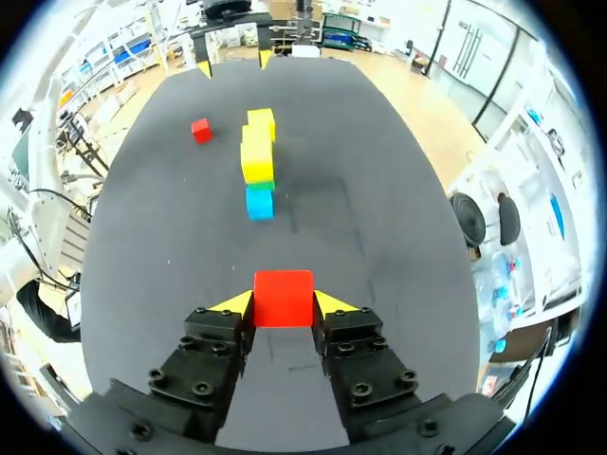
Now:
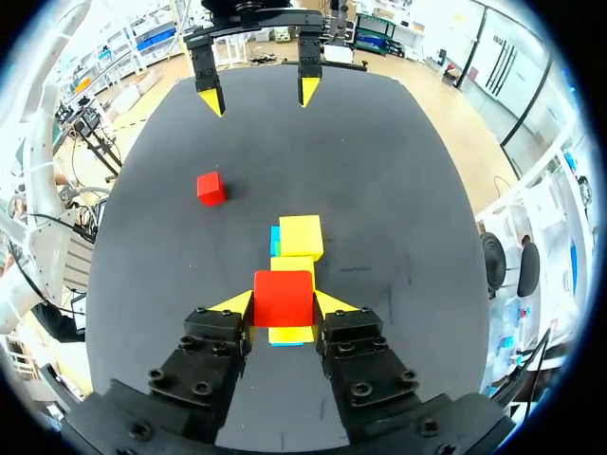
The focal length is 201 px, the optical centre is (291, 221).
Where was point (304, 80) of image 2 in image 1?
[264, 53]
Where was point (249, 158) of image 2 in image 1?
[229, 114]
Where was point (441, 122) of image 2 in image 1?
[409, 106]
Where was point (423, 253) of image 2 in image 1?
[369, 159]
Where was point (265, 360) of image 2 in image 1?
[243, 238]
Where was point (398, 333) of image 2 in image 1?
[359, 213]
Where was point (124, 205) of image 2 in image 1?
[129, 158]
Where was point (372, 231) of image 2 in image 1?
[322, 145]
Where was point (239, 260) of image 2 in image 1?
[223, 169]
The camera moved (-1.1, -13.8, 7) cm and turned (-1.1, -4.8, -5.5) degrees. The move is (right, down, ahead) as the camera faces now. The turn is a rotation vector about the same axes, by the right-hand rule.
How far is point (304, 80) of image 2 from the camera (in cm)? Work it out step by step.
Match in image 1: (264, 53)
Lens distortion: too large to triangulate
Depth ≈ 16.5 cm
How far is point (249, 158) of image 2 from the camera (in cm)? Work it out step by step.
Match in image 1: (229, 114)
Lens distortion: too large to triangulate
Depth ≈ 28.4 cm
